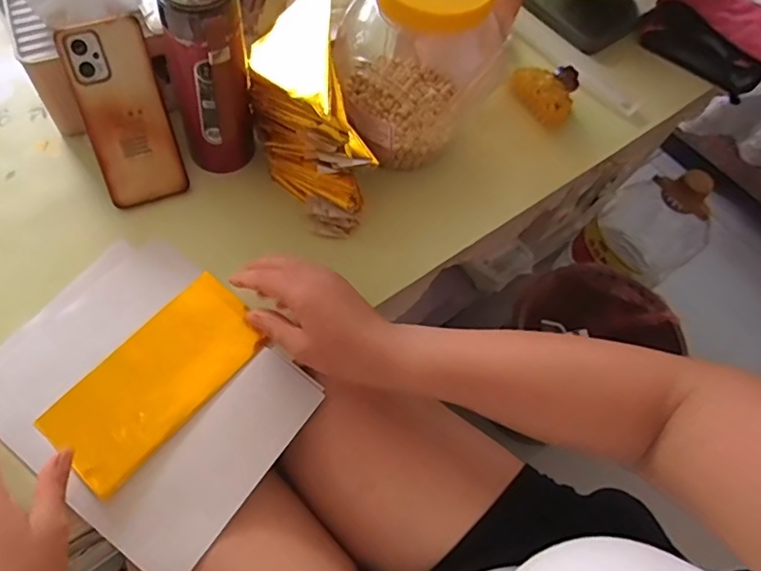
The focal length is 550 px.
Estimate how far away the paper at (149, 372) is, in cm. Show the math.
Edge pixels: (71, 465), (245, 305)
Real span across the line of sight ≈ 19.9 cm
Apparent span = √((245 - 71)² + (465 - 305)²) = 236 px
Depth = focal length · real span / apparent span = 550 · 19.9 / 236 = 46.4 cm
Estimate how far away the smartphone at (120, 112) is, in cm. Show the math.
Edge pixels: (94, 22), (152, 202)
Real span across the line of sight ≈ 17.5 cm
Apparent span = √((152 - 94)² + (202 - 22)²) = 189 px
Depth = focal length · real span / apparent span = 550 · 17.5 / 189 = 50.9 cm
